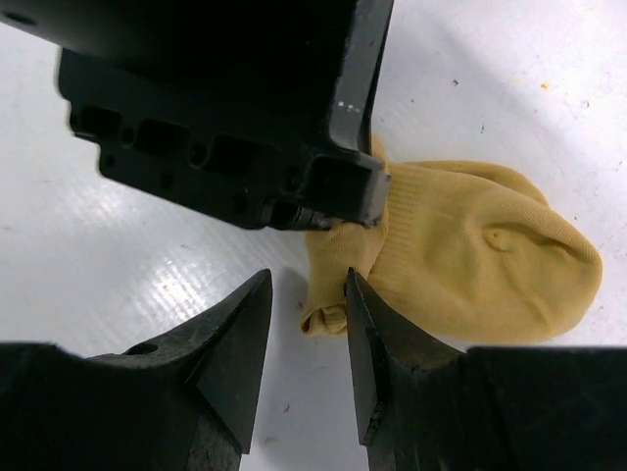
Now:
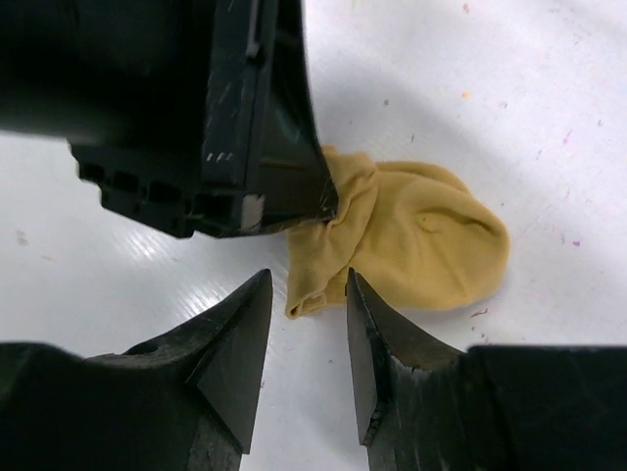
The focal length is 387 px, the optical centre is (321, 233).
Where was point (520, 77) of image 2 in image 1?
[606, 73]
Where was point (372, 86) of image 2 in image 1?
[440, 61]
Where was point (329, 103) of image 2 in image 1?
[391, 73]
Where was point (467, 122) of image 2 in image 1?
[544, 118]
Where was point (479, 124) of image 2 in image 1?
[557, 122]
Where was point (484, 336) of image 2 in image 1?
hidden
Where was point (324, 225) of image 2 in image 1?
moved
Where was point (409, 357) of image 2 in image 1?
on the gripper
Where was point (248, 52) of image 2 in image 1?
moved
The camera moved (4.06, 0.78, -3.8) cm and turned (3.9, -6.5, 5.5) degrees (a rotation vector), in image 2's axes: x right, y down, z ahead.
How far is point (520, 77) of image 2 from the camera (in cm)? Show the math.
In image 1: (606, 73)
Lens distortion: small
Corrected for the turn = (606, 73) rotated by (-3.9, 6.5, -5.5) degrees = (653, 60)
Parallax in x = 653 - 520 = 133 px
Pixels from centre = 653 - 321 = 332 px
Depth = (focal length · move right - pixels from centre · move ahead) / parallax = (387 · 4.06 - 332 · (-3.8)) / 133 = (1571.22 - (-1261.6)) / 133 = 2832.82 / 133 = 21.3 cm
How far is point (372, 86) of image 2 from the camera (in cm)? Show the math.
In image 1: (440, 61)
Lens distortion: small
Corrected for the turn = (440, 61) rotated by (-3.9, 6.5, -5.5) degrees = (469, 73)
Parallax in x = 469 - 372 = 97 px
Pixels from centre = 469 - 321 = 148 px
Depth = (focal length · move right - pixels from centre · move ahead) / parallax = (387 · 4.06 - 148 · (-3.8)) / 97 = (1571.22 - (-562.4)) / 97 = 2133.62 / 97 = 22.0 cm
